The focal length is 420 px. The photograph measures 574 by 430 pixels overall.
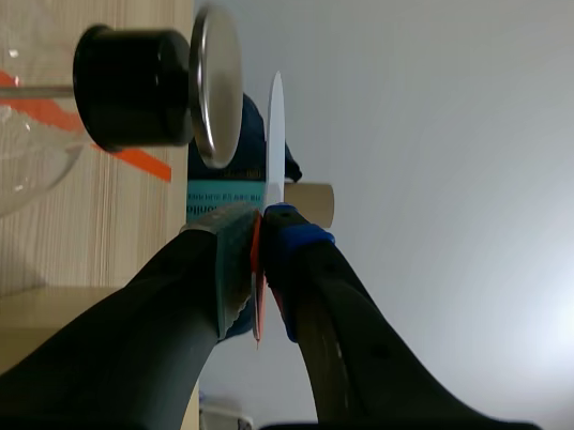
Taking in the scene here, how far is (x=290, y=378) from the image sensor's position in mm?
1917

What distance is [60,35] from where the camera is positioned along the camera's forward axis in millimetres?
303

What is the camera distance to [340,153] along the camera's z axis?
1163 mm

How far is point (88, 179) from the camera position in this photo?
34.3 cm

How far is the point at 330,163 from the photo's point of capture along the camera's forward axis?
1185 millimetres

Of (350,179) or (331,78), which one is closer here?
(331,78)

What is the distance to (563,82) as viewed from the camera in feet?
3.300

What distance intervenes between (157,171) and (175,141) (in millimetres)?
365

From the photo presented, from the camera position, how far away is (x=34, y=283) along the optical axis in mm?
282

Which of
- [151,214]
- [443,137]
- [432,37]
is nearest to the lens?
[151,214]

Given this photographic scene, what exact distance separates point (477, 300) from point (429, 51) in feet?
3.115

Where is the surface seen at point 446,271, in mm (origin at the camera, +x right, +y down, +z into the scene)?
(548, 194, 1428)

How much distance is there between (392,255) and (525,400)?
1.234 meters

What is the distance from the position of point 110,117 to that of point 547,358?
2.072 meters

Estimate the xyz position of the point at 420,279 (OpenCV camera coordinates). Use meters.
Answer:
(0.470, 0.228, 1.466)

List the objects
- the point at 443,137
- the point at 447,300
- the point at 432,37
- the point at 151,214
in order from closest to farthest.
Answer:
1. the point at 151,214
2. the point at 432,37
3. the point at 443,137
4. the point at 447,300

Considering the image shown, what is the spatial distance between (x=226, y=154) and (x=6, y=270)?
7.86 inches

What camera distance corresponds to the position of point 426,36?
0.962m

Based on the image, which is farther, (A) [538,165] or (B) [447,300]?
(B) [447,300]

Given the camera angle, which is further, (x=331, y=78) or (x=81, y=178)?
(x=331, y=78)

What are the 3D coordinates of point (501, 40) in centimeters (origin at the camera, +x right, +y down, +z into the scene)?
(50.7, -41.3, 95.7)

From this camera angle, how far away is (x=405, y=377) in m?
0.061

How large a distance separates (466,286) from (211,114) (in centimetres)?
152.6
